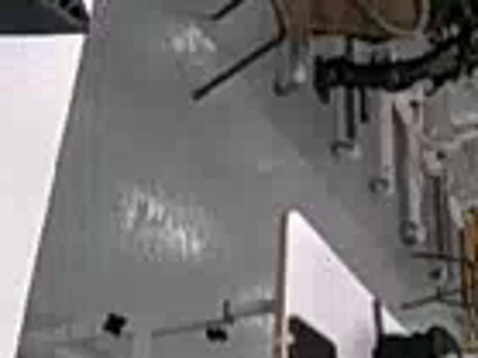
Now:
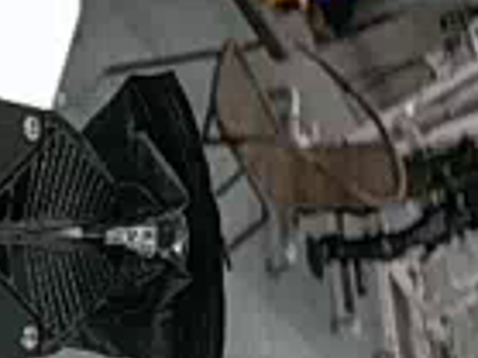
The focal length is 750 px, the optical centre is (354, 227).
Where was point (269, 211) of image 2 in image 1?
[286, 30]
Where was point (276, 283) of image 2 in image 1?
[282, 103]
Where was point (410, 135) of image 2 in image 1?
out of view
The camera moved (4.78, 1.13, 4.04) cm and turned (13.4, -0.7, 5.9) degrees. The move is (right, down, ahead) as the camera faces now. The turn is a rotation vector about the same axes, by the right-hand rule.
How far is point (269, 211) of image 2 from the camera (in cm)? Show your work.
Same point in image 1: (286, 30)
Lens distortion: small
With the camera's turn undone = (286, 30) rotated by (-13.4, 0.7, -5.9) degrees = (287, 217)
Shift in x = 287 - 269 = 18 px
Pixels from centre = 287 - 354 = -67 px
Depth = (focal length * move right - pixels from centre * move ahead) / shift = (750 * 4.78 - (-67) * 4.04) / 18 = (3585 - (-270.68)) / 18 = 3855.68 / 18 = 214.2 cm
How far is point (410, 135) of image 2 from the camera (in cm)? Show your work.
Same point in image 1: out of view, so can't triangulate
Depth ~ 389.5 cm
